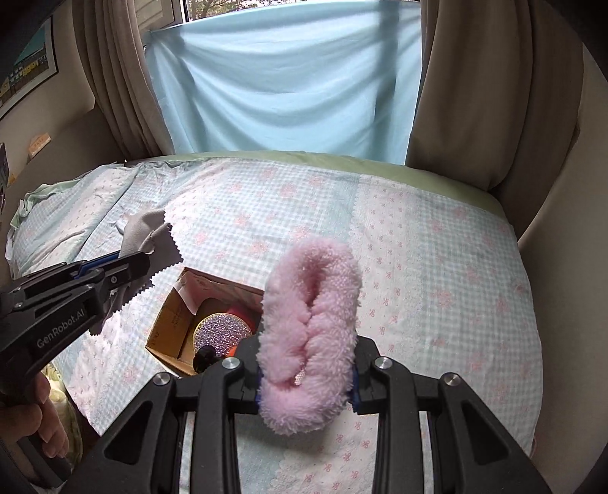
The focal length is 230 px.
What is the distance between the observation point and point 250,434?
30.2 centimetres

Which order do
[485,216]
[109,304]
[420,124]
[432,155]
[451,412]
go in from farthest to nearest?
[432,155] → [420,124] → [485,216] → [109,304] → [451,412]

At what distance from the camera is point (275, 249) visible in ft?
1.711

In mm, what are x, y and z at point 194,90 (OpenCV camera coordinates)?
(-529, -814, 815)

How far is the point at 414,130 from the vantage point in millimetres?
618

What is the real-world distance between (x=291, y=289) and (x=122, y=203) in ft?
3.304

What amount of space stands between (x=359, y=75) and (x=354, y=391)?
94.8cm

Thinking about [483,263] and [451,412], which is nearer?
[451,412]

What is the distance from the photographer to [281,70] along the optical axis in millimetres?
693

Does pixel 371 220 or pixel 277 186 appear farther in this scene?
pixel 277 186

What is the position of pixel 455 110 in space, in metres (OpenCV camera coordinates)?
(0.444, -0.435, 0.474)

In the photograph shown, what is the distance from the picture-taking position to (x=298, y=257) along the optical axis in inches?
3.58

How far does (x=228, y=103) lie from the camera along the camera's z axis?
85.6 cm

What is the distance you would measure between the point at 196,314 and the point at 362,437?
1.270 ft

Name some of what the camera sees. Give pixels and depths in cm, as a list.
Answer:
- light blue sheet [289,83]: 73.8 cm
- box [167,322]: 35.6 cm

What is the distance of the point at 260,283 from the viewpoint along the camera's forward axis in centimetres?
47.4

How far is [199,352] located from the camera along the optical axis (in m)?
0.319

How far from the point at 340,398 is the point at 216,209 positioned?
63.6 centimetres
